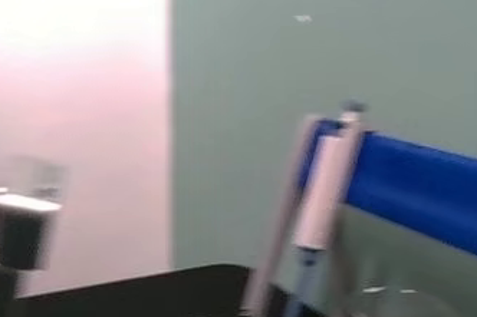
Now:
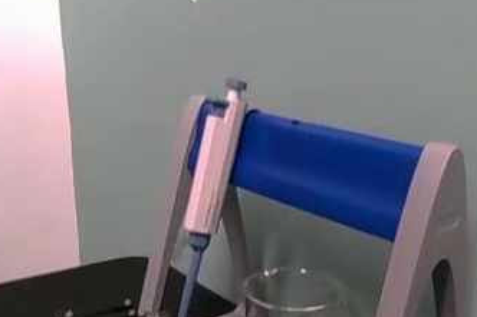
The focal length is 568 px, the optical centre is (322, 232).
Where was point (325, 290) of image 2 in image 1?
[429, 312]
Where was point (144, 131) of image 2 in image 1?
[246, 144]
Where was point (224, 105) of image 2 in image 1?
[340, 125]
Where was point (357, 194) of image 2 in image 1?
[476, 220]
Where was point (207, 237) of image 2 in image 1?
[315, 252]
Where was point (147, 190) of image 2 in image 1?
[244, 201]
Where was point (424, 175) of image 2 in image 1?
out of view
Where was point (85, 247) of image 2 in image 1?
[179, 252]
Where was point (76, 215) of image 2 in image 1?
[172, 221]
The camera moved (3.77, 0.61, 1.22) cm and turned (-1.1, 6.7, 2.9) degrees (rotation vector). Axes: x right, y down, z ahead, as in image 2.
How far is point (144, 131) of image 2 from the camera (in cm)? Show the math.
Same point in image 1: (246, 144)
Lens distortion: small
With the camera's turn undone = (246, 144) rotated by (1.1, -6.7, -2.9) degrees = (172, 136)
Parallax in x = 172 - 144 = 28 px
Pixels from centre = 172 - 322 = -150 px
Depth = (focal length × move right - pixels from centre × move ahead) / parallax = (568 × 3.77 - (-150) × 1.22) / 28 = (2141.36 - (-183)) / 28 = 2324.36 / 28 = 83.0 cm
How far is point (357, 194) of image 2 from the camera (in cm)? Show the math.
Same point in image 1: (476, 220)
Lens distortion: small
With the camera's turn undone = (476, 220) rotated by (1.1, -6.7, -2.9) degrees = (406, 204)
Parallax in x = 406 - 357 = 49 px
Pixels from centre = 406 - 322 = 84 px
Depth = (focal length × move right - pixels from centre × move ahead) / parallax = (568 × 3.77 - 84 × 1.22) / 49 = (2141.36 - 102.48) / 49 = 2038.88 / 49 = 41.6 cm
